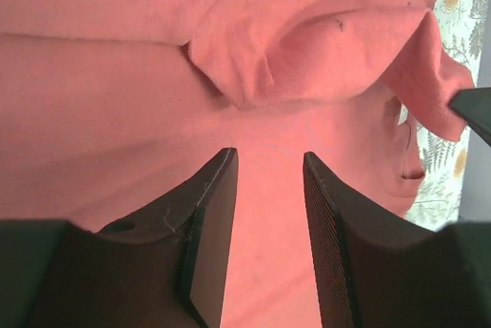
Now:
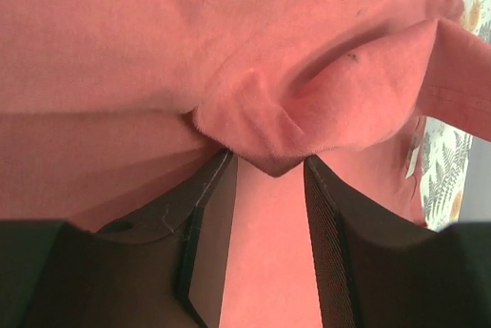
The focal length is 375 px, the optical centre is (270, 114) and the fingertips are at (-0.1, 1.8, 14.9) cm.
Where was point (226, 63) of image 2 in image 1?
[215, 5]
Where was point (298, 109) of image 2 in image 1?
[276, 59]
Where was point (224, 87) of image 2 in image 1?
[213, 26]
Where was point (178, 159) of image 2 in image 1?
[175, 84]
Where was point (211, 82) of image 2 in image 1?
[203, 21]
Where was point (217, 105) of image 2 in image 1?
[208, 42]
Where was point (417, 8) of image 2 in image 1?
out of view
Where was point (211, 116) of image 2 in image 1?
[203, 51]
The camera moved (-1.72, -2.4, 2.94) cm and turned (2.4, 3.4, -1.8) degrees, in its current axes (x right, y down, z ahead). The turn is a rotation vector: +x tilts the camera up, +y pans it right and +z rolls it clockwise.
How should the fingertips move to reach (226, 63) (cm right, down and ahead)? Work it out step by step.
In image 1: (215, 5)
Lens distortion: small
With the camera's turn undone = (215, 5) rotated by (-2.4, -3.4, 1.8) degrees = (196, 19)
Parallax in y = 19 - 63 = -44 px
Pixels from centre = 19 - 114 = -95 px
Depth = (focal length * move down - pixels from centre * move ahead) / parallax = (375 * (-2.4) - (-95) * 2.94) / (-44) = (-900 - (-279.3)) / (-44) = -620.7 / (-44) = 14.1 cm
Right of the camera = (x - centre x) * depth / focal length = (226 - 270) * 14.1 / 375 = -1.7 cm
Down from the camera = (y - centre y) * depth / focal length = (63 - 114) * 14.1 / 375 = -1.9 cm
Offset = (right, down, depth) - fingertips = (-1.7, -1.9, 14.1) - (-0.1, 1.8, 14.9) = (-1.6, -3.7, -0.8) cm
Would closing now pinch that exact spot? no
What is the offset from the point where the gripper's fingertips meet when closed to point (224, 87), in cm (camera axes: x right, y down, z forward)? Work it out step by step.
In image 1: (213, 26)
Lens distortion: small
With the camera's turn undone = (213, 26) rotated by (-2.4, -3.4, 1.8) degrees = (193, 39)
Parallax in y = 39 - 87 = -48 px
Pixels from centre = 39 - 114 = -75 px
Depth = (focal length * move down - pixels from centre * move ahead) / parallax = (375 * (-2.4) - (-75) * 2.94) / (-48) = (-900 - (-220.5)) / (-48) = -679.5 / (-48) = 14.2 cm
Right of the camera = (x - centre x) * depth / focal length = (224 - 270) * 14.2 / 375 = -1.7 cm
Down from the camera = (y - centre y) * depth / focal length = (87 - 114) * 14.2 / 375 = -1.0 cm
Offset = (right, down, depth) - fingertips = (-1.7, -1.0, 14.2) - (-0.1, 1.8, 14.9) = (-1.6, -2.8, -0.7) cm
Would closing now pinch that exact spot? no
